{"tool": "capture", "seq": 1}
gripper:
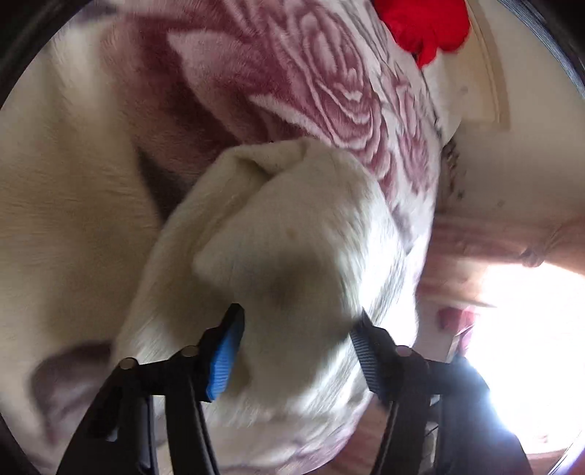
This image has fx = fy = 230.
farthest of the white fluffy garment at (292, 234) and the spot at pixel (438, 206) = the spot at pixel (438, 206)
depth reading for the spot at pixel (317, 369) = 11.2cm
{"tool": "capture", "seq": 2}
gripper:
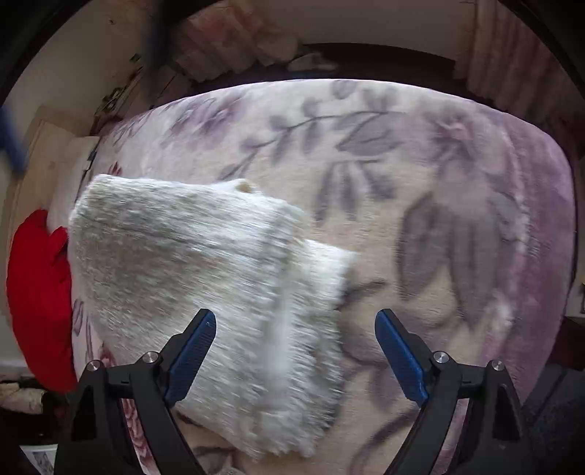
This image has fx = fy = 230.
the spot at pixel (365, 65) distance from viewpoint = 65.9cm
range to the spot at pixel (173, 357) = 6.7cm
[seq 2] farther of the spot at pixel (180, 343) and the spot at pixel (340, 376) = the spot at pixel (340, 376)
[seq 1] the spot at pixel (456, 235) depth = 136.9cm
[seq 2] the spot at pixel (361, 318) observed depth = 14.0cm
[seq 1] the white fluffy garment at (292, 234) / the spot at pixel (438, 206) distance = 183.0cm
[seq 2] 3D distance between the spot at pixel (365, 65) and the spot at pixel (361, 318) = 98.3cm
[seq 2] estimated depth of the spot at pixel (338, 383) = 13.4cm
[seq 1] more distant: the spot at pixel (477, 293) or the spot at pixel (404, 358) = the spot at pixel (477, 293)
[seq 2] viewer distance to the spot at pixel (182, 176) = 25.7cm
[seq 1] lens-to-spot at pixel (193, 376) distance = 6.1cm
